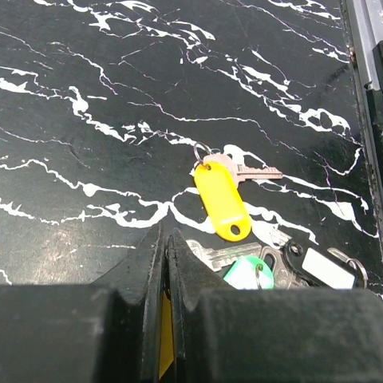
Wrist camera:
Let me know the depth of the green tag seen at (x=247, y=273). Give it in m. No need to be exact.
About 0.15 m

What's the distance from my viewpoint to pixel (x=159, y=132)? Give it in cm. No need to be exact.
About 19 cm

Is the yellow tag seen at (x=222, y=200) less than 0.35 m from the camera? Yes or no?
Yes

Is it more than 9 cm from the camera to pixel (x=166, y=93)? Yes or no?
Yes

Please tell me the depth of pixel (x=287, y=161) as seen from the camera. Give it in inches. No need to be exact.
About 8 in

